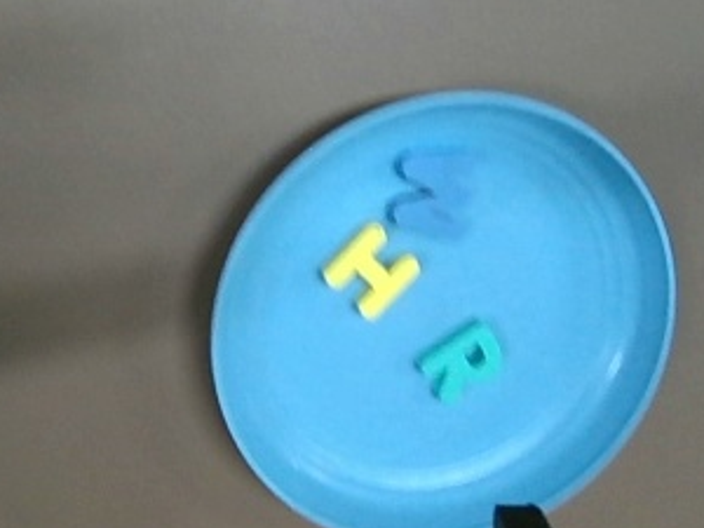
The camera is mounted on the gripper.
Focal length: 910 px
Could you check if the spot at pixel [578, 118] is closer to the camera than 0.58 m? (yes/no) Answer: yes
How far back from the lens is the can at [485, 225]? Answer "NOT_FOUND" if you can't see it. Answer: NOT_FOUND
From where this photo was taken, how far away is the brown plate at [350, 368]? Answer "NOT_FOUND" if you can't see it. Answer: NOT_FOUND
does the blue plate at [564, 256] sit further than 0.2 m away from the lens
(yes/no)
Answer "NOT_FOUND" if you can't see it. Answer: yes
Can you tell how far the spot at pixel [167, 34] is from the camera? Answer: 0.337 m
